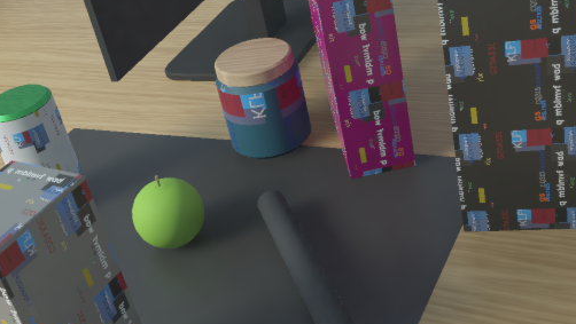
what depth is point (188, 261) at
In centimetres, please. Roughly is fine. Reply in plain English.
Estimated at 73 centimetres.
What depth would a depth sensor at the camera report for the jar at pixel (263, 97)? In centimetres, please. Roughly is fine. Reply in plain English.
I'd say 80 centimetres.
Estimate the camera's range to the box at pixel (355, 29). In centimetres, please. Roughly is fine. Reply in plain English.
About 71 centimetres.
